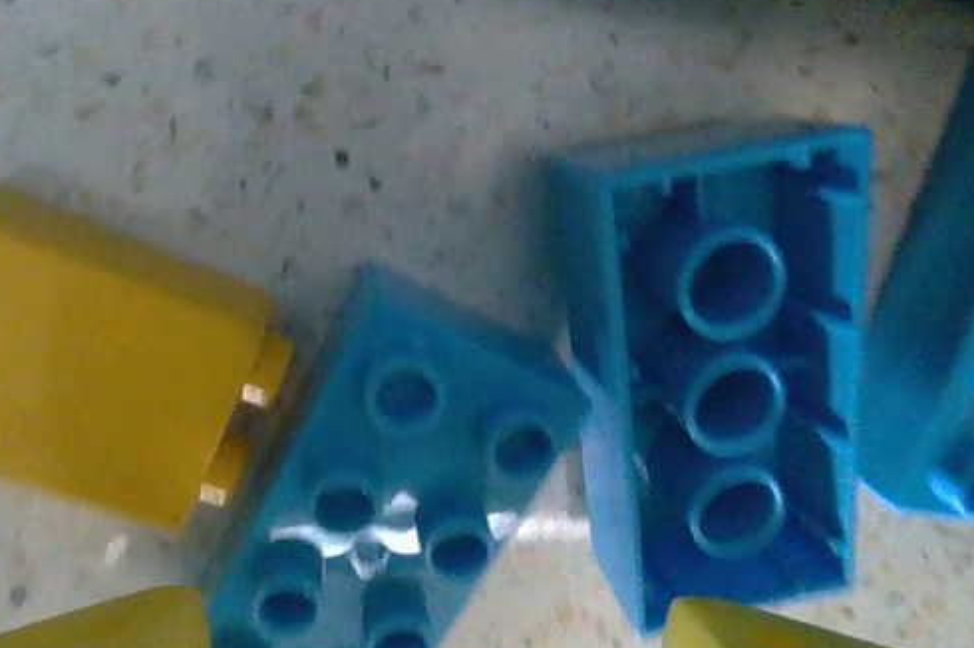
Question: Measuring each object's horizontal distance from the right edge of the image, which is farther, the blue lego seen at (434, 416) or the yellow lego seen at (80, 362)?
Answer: the yellow lego

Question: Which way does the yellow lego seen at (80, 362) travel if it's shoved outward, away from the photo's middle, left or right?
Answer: left

